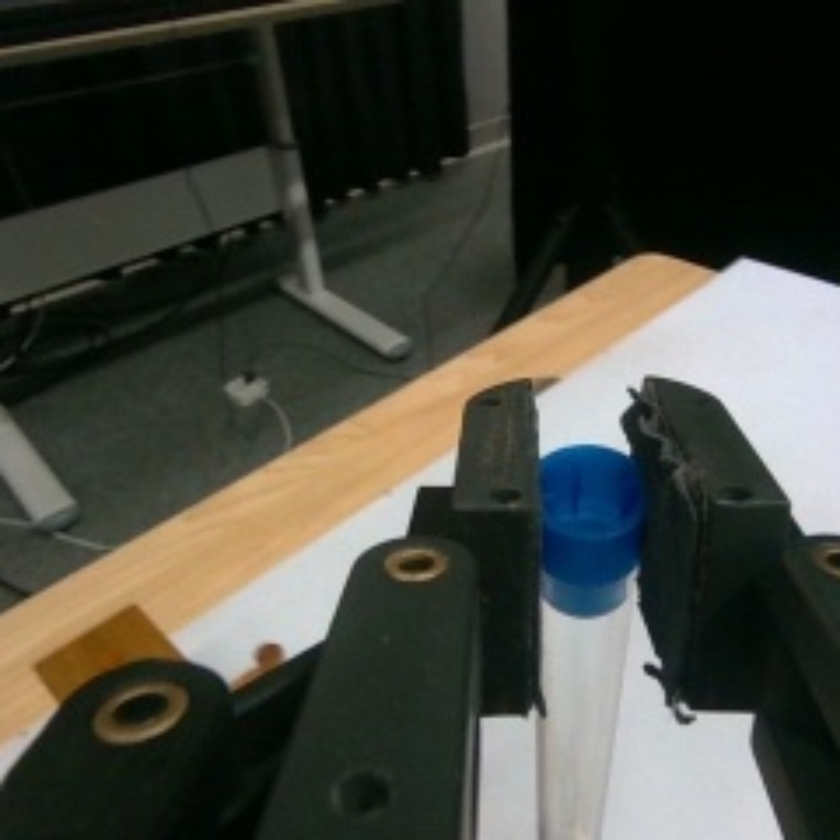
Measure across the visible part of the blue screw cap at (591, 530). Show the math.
Real size ≈ 2.1 cm
Edge pixels: (591, 446), (591, 614)
Size in pixels = 614 − 446 = 168 px
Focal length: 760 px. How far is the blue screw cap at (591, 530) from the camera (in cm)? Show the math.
Distance = focal length × real size / size in pixels = 760 × 2.1 / 168 = 9.5 cm
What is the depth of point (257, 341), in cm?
177.7
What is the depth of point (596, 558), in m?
0.090
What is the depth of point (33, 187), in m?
1.630
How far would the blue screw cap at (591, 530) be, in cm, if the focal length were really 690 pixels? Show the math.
Distance = focal length × real size / size in pixels = 690 × 2.1 / 168 = 8.6 cm
